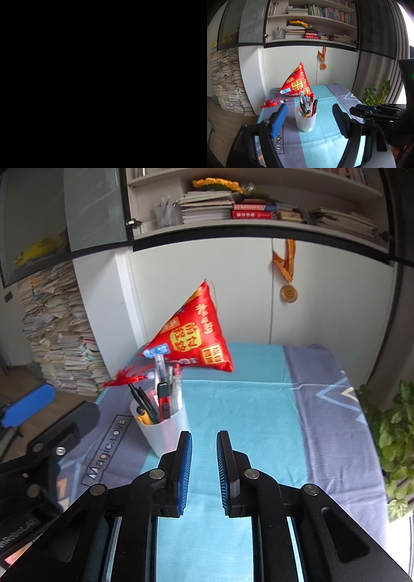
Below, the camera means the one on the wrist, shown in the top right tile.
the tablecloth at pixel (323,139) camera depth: 232 millimetres
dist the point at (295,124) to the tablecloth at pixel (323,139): 127 millimetres
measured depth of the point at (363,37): 667 millimetres
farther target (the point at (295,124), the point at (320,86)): the point at (320,86)
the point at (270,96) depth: 449 millimetres
